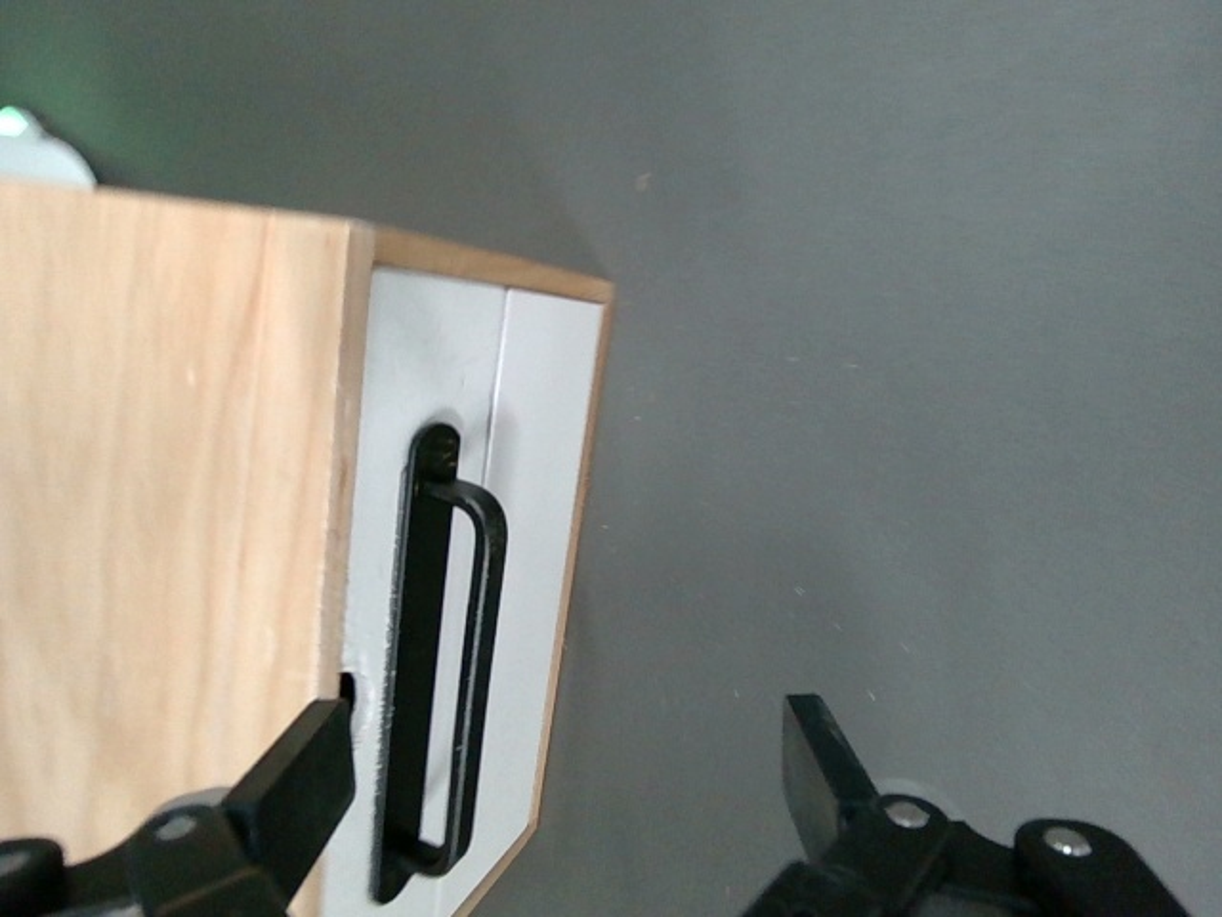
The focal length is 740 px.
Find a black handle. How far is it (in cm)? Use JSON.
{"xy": [430, 495], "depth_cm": 27.2}
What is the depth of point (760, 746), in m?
0.410
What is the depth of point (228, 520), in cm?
24.6
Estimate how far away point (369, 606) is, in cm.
26.1
